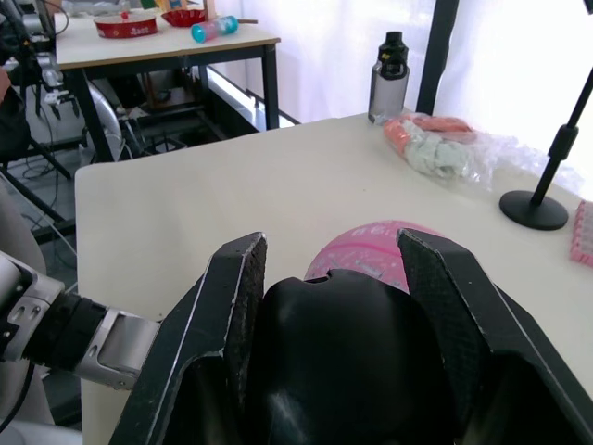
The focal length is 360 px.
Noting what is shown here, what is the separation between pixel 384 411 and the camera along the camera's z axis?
0.060m

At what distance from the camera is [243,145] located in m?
0.804

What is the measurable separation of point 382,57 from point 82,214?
0.681 m

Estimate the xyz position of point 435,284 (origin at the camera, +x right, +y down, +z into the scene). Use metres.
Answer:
(0.028, 0.013, 0.073)

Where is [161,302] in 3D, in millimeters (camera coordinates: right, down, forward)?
(-173, 105, 454)

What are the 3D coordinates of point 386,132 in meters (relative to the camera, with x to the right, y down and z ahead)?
(0.183, -0.181, 0.746)

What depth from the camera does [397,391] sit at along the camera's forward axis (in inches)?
2.45

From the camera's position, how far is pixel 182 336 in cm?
5.9

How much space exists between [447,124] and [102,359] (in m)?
0.705

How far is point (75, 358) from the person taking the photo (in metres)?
0.292

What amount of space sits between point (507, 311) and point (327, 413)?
3.5 cm

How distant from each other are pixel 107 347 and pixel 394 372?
0.312 m

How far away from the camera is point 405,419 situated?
6.0cm

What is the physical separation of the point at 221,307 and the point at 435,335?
4.3 centimetres

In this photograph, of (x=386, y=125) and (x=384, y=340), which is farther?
(x=386, y=125)

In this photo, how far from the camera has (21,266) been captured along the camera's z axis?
0.302 meters

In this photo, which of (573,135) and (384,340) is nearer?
(384,340)

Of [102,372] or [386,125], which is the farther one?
[386,125]

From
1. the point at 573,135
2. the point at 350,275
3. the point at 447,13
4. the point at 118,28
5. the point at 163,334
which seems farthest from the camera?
the point at 118,28

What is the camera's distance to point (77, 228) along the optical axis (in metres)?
0.571

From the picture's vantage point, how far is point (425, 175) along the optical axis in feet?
2.240

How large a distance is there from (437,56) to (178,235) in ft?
2.668

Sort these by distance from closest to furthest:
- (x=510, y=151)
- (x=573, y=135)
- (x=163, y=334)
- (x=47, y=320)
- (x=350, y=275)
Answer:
(x=163, y=334), (x=350, y=275), (x=47, y=320), (x=573, y=135), (x=510, y=151)
